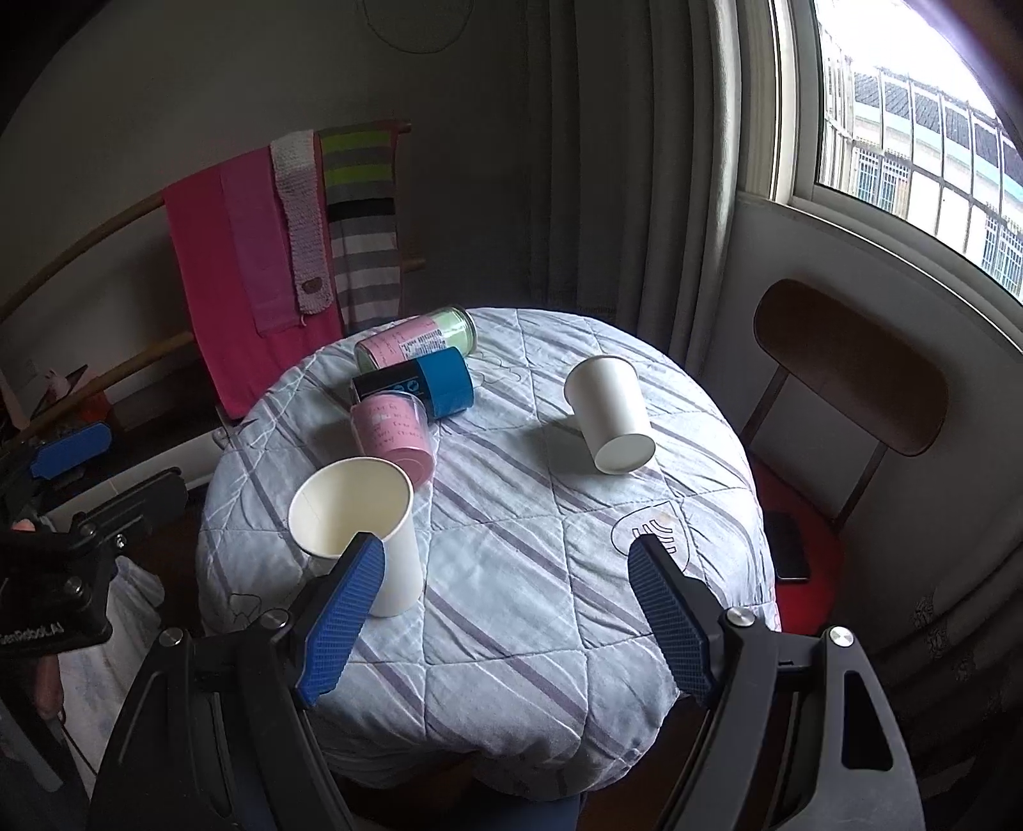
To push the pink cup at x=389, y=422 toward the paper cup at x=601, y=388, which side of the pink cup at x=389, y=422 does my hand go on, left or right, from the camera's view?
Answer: left
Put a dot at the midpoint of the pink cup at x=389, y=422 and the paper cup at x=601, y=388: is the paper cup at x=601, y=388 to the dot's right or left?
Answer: right
